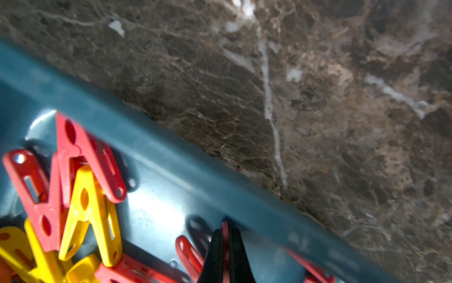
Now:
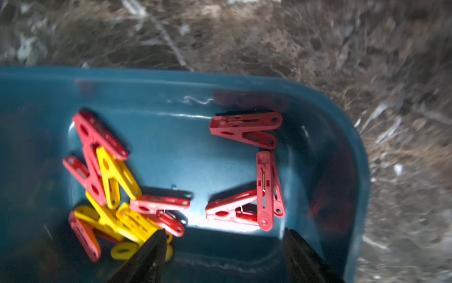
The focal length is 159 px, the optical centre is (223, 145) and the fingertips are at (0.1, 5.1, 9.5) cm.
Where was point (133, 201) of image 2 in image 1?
[106, 268]
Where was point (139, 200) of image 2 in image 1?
[115, 270]
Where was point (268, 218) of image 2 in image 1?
out of view
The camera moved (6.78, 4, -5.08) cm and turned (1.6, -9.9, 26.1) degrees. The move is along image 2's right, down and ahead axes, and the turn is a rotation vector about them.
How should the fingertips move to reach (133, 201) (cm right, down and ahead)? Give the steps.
In image 1: (106, 268)
Lens distortion: small
With the camera's turn undone = (106, 268) rotated by (-1.6, 9.9, -26.1) degrees = (202, 297)
Disparity in y = 297 - 201 = 96 px
Pixels from centre = 297 - 145 = 152 px
Depth = (focal length * move down - pixels from centre * move ahead) / disparity = (159 * 4 - 152 * (-5.08)) / 96 = (636 - (-772.16)) / 96 = 1408.16 / 96 = 14.7 cm
Right of the camera ~ -8.3 cm
Down from the camera ~ 4.8 cm
From the fingertips = (right, down, depth) - fingertips = (-8.3, 4.8, 14.7) - (0.1, 5.1, 9.5) = (-8.4, -0.3, 5.2) cm
Would closing now pinch that exact spot? no
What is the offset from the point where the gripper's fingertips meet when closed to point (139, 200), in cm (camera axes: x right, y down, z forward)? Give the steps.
In image 1: (115, 270)
Lens distortion: small
With the camera's turn undone = (115, 270) rotated by (-1.6, 9.9, -26.1) degrees = (210, 297)
Disparity in y = 297 - 200 = 97 px
Pixels from centre = 297 - 145 = 152 px
Depth = (focal length * move down - pixels from centre * move ahead) / disparity = (159 * 4 - 152 * (-5.08)) / 97 = (636 - (-772.16)) / 97 = 1408.16 / 97 = 14.5 cm
Right of the camera ~ -7.7 cm
Down from the camera ~ 4.7 cm
From the fingertips = (right, down, depth) - fingertips = (-7.7, 4.7, 14.5) - (0.1, 5.1, 9.5) = (-7.8, -0.4, 5.0) cm
Would closing now pinch that exact spot? no
